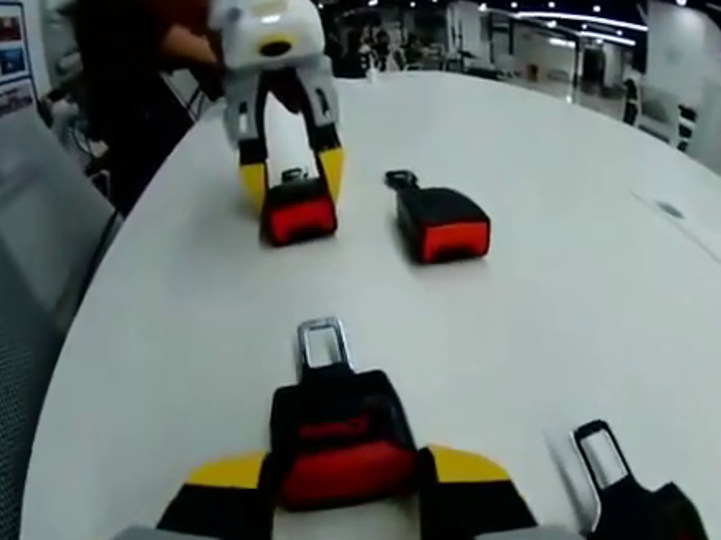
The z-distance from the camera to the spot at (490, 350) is 16.1 cm.
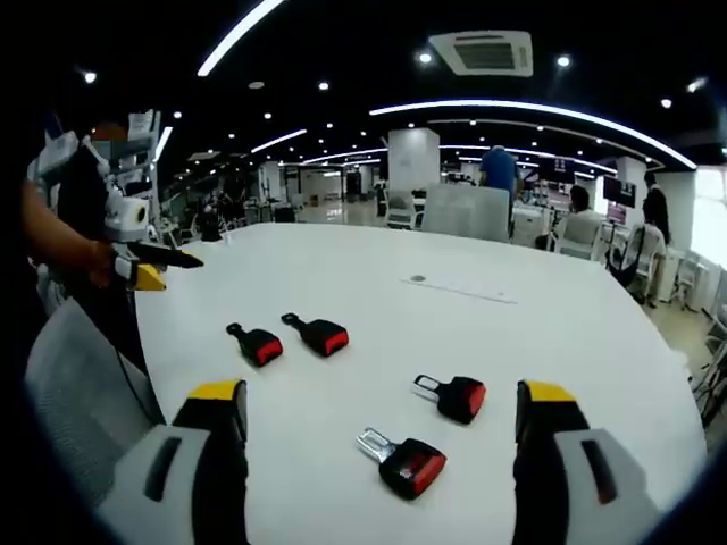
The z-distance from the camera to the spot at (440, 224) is 120.8 cm.
